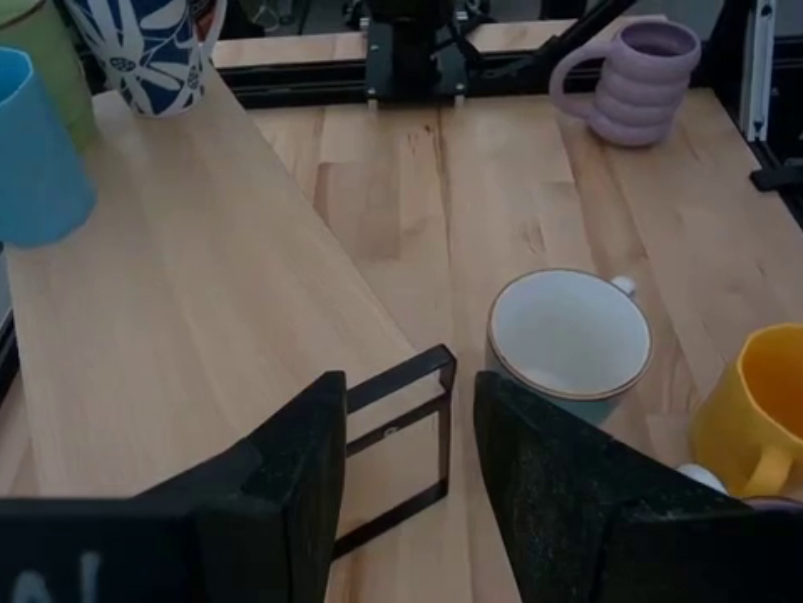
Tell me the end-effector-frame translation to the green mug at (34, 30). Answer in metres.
Go 0.236 m left, 0.106 m up and 0.303 m forward.
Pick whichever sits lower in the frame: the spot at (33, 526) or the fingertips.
In the frame, the spot at (33, 526) appears lower than the fingertips.
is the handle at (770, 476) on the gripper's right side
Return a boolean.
true
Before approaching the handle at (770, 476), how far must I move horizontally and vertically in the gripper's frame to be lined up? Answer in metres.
To line the gripper up with the handle at (770, 476) in its own frame, it should move 0.209 m right and 0.133 m down.
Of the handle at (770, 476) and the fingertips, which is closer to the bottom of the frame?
The handle at (770, 476) is nearer the bottom of the frame than the fingertips.
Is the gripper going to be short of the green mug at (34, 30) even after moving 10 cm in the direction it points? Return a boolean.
true
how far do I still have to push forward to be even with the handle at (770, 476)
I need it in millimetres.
149 mm.
